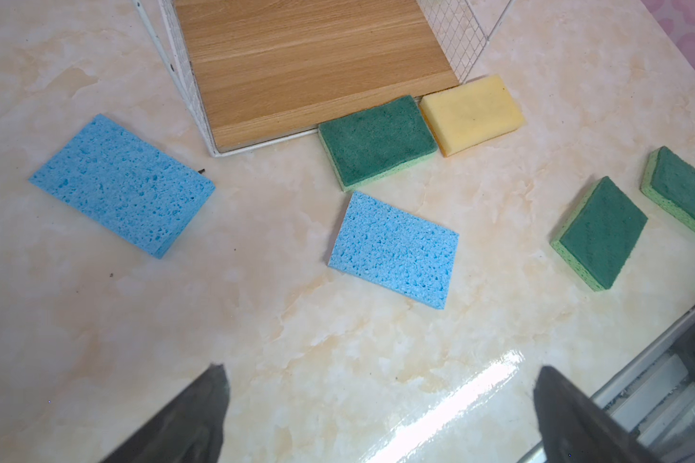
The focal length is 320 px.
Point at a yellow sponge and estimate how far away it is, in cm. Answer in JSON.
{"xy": [474, 112], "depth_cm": 38.1}
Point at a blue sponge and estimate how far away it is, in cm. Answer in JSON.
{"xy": [110, 173], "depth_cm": 28.0}
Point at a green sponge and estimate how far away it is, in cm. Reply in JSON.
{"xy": [677, 187], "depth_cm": 41.2}
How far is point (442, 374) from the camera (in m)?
0.299
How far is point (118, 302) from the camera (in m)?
0.264
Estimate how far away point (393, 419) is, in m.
0.278
